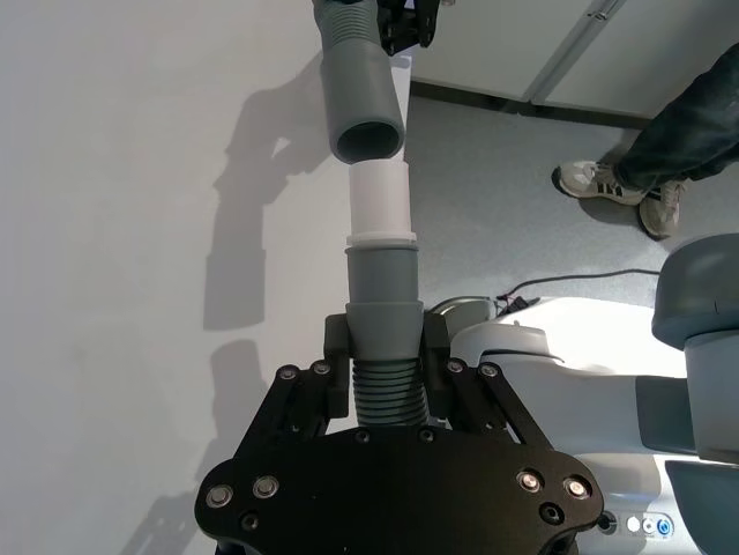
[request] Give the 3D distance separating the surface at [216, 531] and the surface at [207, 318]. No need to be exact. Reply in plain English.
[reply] Roughly 0.16 m in a straight line.
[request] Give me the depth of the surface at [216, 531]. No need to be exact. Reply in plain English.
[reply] Its depth is about 0.10 m.
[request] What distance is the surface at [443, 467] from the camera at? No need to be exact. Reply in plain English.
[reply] Close to 0.11 m.
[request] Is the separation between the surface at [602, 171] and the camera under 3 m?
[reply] Yes
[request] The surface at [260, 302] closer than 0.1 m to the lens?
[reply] No
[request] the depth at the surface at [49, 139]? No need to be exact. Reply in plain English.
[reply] It's about 0.25 m away.
